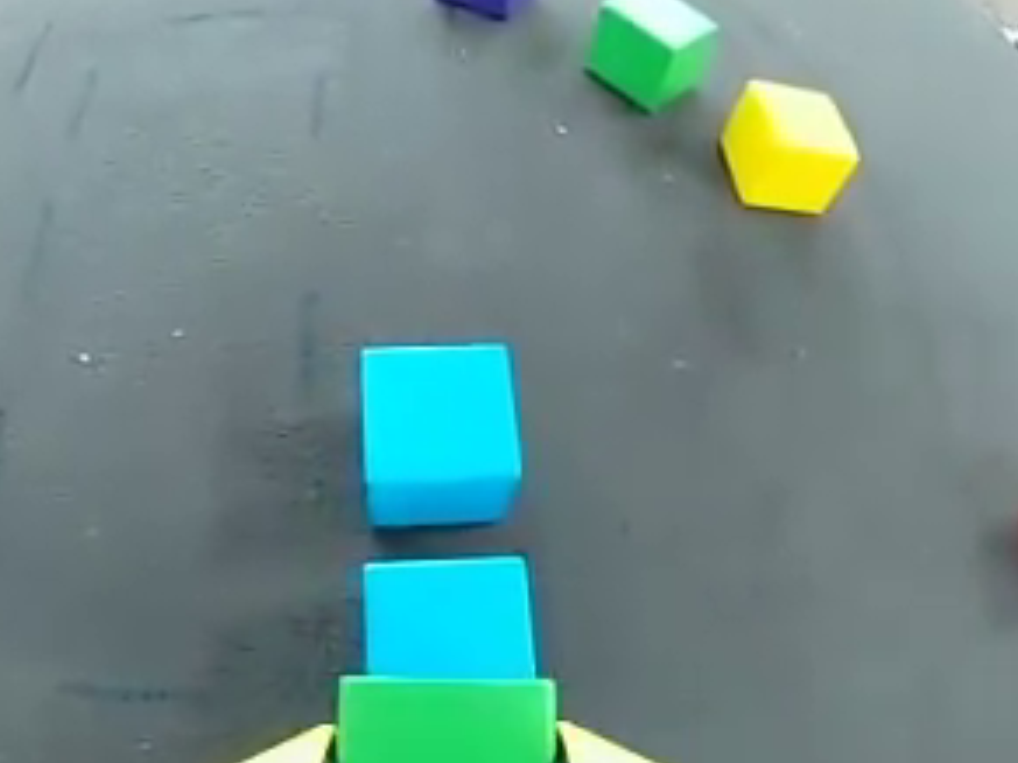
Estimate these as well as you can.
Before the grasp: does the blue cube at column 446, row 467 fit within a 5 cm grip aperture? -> Yep.
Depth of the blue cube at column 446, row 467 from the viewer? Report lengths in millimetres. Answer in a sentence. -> The blue cube at column 446, row 467 has a depth from the camera of 143 mm.
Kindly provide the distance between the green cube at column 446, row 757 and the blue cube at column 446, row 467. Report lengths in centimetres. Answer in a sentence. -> As the crow flies, the green cube at column 446, row 757 to the blue cube at column 446, row 467 is 6.0 cm.
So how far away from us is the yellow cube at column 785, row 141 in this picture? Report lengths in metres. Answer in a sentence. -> The yellow cube at column 785, row 141 is at a depth of 0.186 m.
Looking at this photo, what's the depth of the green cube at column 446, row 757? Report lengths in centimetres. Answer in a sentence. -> The distance from the camera to the green cube at column 446, row 757 is 10.0 cm.
